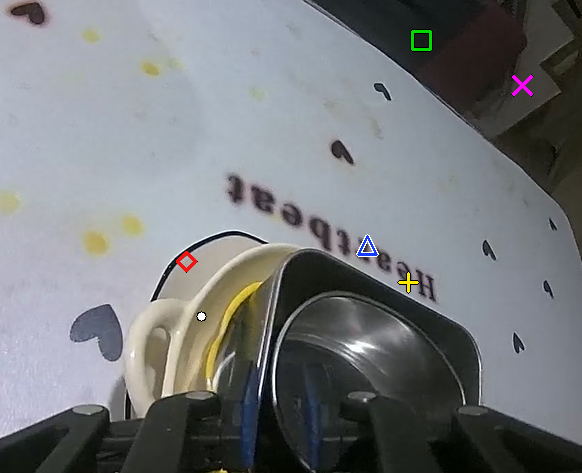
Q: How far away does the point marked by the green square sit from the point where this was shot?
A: 102.1 centimetres
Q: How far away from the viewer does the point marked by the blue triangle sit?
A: 43.2 centimetres
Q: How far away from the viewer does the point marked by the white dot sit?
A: 21.8 centimetres
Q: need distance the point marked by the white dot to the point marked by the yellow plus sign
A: 26.9 centimetres
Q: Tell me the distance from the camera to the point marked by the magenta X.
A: 236.9 centimetres
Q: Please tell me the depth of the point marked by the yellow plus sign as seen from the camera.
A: 44.6 centimetres
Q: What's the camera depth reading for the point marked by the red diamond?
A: 24.8 centimetres
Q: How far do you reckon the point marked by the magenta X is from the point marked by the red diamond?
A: 258.2 centimetres
